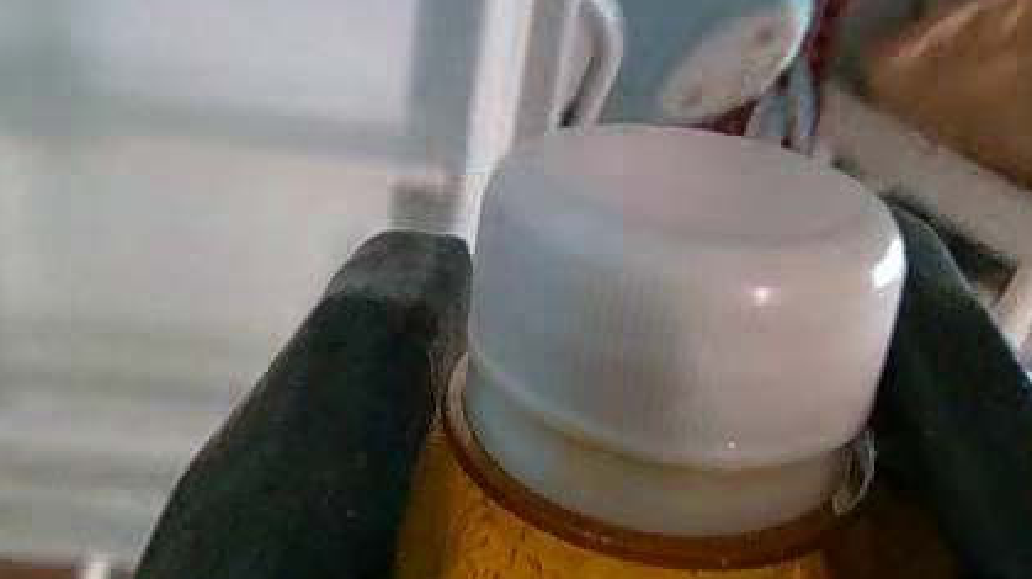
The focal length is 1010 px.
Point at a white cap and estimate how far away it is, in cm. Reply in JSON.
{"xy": [688, 289], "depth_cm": 5.9}
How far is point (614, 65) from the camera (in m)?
0.843
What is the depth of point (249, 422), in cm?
6.6
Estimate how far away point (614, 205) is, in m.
0.063
